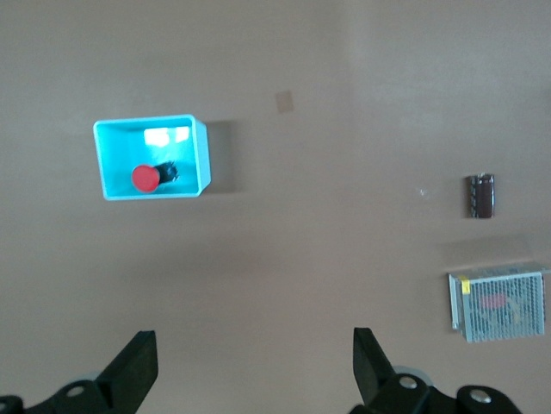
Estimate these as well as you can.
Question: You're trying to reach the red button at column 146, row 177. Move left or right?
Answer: left

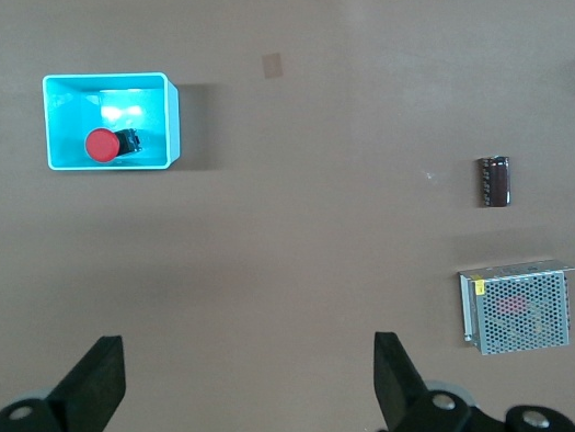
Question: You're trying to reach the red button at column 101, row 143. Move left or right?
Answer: left

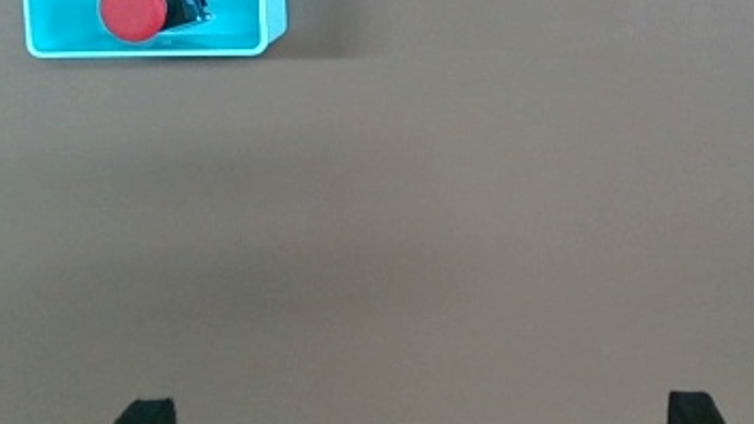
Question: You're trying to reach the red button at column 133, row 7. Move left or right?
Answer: left

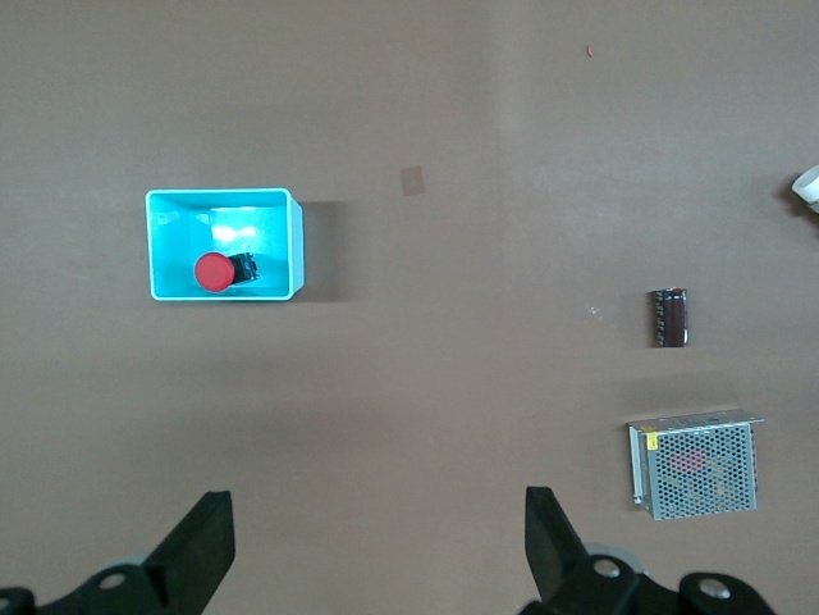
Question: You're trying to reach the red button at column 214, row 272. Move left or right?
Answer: left

